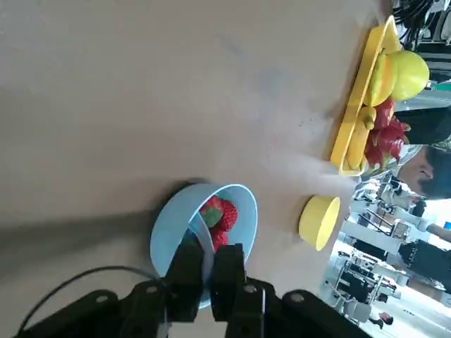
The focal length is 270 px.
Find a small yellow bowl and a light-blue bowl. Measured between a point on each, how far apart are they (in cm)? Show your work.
Small yellow bowl: pixel (320, 214), depth ≈ 52.1 cm
Light-blue bowl: pixel (177, 215), depth ≈ 21.9 cm
Offset in the image plane ≈ 22.2 cm
Depth offset = 52.1 - 21.9 = 30.2 cm
Distance = sqrt(offset in the image plane^2 + depth offset^2) = sqrt(22.2^2 + 30.2^2) = 37.5 cm
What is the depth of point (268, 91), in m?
0.33
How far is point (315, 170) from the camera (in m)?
0.54
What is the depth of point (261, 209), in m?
0.41
